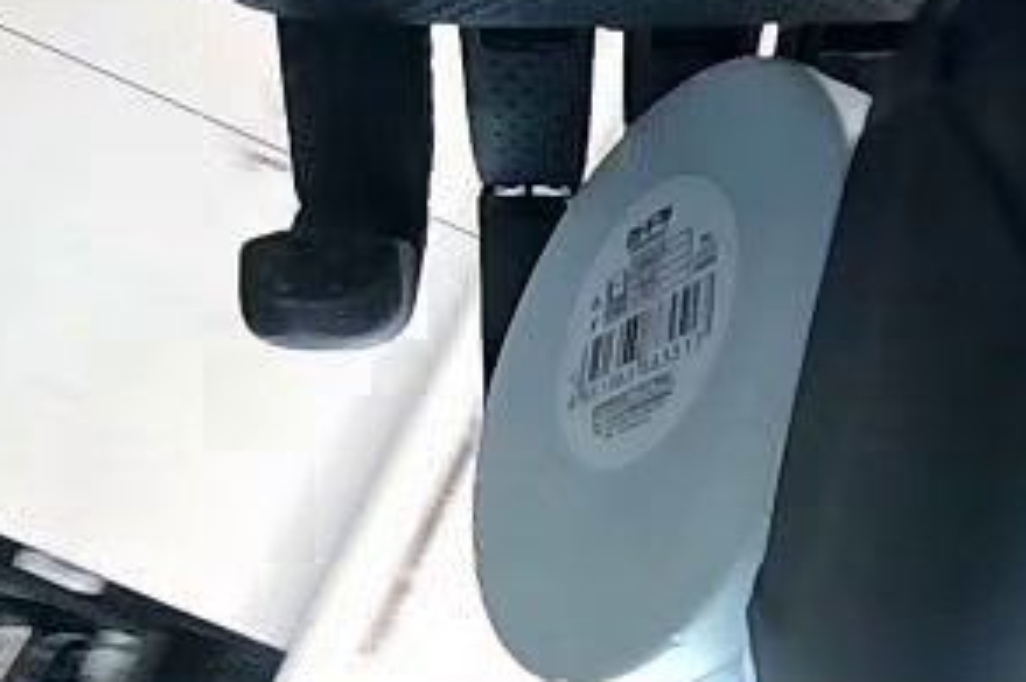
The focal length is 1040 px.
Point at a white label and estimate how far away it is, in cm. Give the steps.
Pixel: (653, 320)
Endpoints: (598, 468), (700, 178)
Size in pixels = √((700 - 598)² + (468 - 178)²) = 307 px
True size ≈ 2.9 cm
Depth = focal length × true size / size in pixels = 1040 × 2.9 / 307 = 9.8 cm
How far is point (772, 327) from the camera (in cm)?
8.2
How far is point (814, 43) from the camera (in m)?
0.12
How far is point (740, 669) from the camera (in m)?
0.08
